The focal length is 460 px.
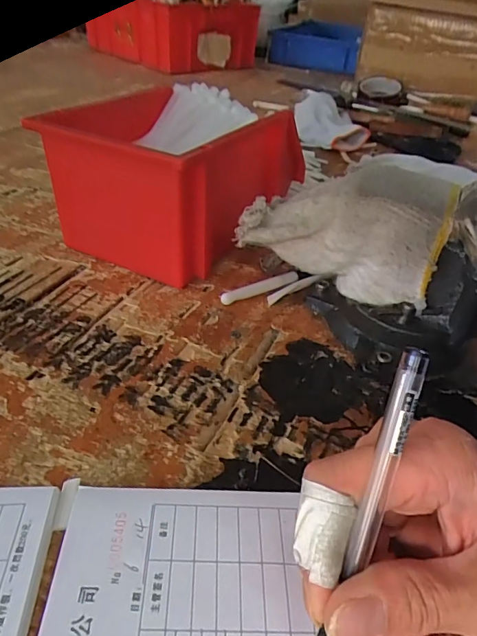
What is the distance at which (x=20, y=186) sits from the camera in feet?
1.80

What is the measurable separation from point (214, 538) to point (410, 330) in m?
0.19

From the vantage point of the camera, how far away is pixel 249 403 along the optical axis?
294 millimetres

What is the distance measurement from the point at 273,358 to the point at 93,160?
0.20m

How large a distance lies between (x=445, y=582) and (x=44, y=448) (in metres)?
0.20

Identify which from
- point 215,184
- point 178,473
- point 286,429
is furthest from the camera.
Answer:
point 215,184

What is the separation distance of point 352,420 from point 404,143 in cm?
68.7

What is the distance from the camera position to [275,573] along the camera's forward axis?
20.4cm

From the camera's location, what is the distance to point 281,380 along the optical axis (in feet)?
1.02

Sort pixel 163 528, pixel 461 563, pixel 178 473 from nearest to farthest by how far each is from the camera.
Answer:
pixel 461 563
pixel 163 528
pixel 178 473

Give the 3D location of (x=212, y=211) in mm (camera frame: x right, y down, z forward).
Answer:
(-22, -88, 383)

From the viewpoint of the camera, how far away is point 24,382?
295mm

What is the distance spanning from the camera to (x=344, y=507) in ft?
0.53

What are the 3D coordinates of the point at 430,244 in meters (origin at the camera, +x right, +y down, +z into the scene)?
(0.121, -0.047, 0.292)

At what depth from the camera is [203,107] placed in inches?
20.19

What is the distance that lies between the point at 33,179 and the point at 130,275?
26.1 cm

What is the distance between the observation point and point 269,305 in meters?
0.38

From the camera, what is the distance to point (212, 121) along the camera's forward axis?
1.709 feet

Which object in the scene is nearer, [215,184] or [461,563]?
[461,563]

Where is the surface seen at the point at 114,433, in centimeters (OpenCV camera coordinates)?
(-7.2, 6.7, 26.7)

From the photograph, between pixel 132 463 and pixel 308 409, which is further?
pixel 308 409

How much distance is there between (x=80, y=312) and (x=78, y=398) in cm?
9.2
